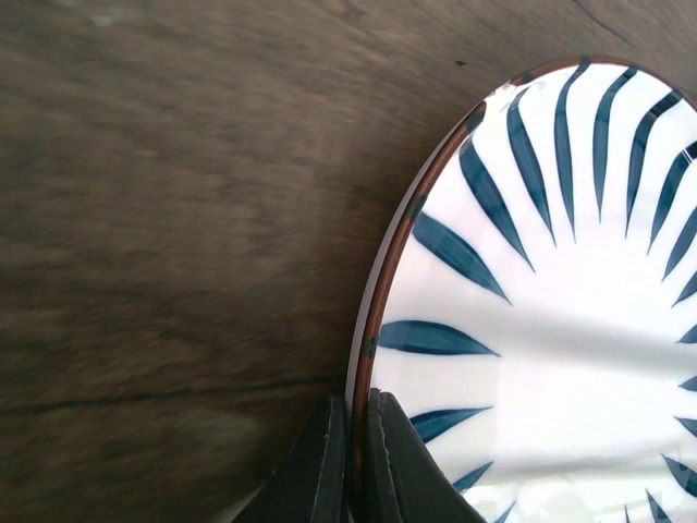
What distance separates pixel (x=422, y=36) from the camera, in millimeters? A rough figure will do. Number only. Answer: 115
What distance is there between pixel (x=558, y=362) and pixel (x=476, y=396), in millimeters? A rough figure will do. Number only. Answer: 39
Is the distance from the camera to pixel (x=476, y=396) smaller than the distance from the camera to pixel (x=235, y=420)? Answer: No
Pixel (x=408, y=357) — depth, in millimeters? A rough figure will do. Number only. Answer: 107
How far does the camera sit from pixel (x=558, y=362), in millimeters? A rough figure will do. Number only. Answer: 140
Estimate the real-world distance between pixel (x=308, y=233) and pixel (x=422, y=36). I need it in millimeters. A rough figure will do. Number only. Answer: 65
